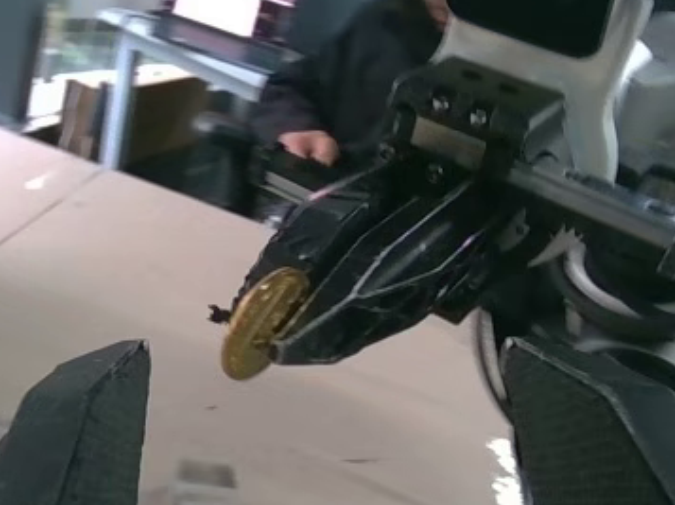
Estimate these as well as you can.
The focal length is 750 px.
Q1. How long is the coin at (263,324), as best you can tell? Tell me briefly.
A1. My estimate is 0.025 m.

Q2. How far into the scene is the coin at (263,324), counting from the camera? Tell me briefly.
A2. 0.146 m from the camera.

